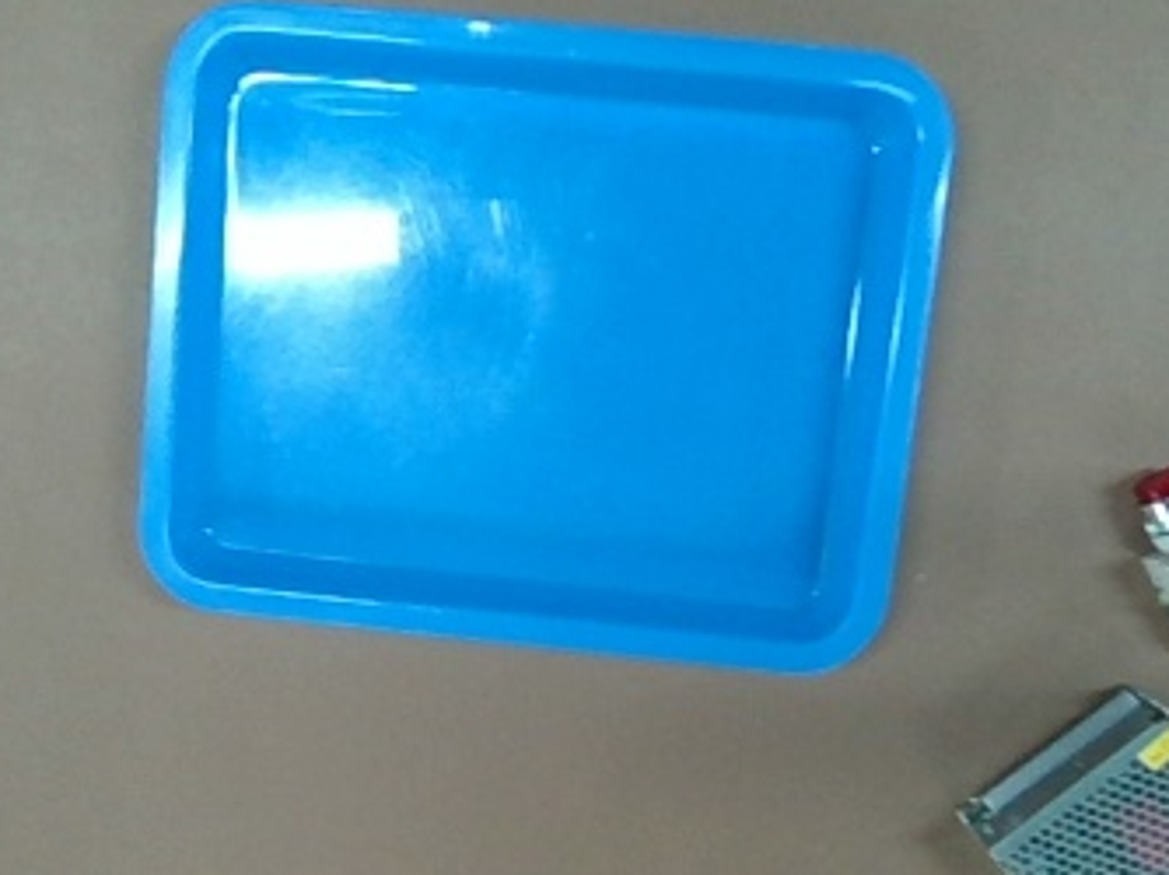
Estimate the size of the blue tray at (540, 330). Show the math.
Real span ≈ 33.0 cm
Edges: (154, 300), (918, 369)
Span in pixels = √((918 - 154)² + (369 - 300)²) = 767 px
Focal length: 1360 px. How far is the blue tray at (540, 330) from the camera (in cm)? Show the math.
Distance from the camera = focal length × real span / span in pixels = 1360 × 33.0 / 767 = 58.5 cm
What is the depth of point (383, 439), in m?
0.620
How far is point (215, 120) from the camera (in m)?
0.593
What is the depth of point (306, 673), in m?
0.639
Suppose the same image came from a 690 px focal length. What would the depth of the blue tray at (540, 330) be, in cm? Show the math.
Distance from the camera = focal length × real span / span in pixels = 690 × 33.0 / 767 = 29.7 cm
